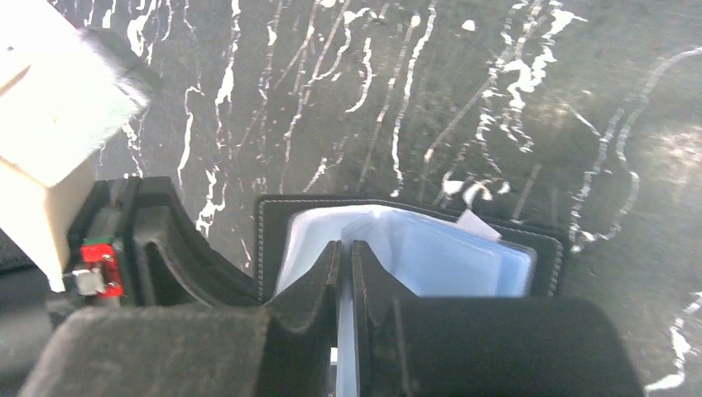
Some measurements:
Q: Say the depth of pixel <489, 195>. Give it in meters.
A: about 0.167 meters
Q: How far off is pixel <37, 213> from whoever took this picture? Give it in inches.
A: about 3.9 inches
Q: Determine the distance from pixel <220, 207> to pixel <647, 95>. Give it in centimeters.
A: about 25.8 centimeters
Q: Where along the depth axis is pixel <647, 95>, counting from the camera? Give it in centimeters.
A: about 13.1 centimeters
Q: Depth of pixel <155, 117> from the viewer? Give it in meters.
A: about 0.308 meters
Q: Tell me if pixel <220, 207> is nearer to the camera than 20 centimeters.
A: no
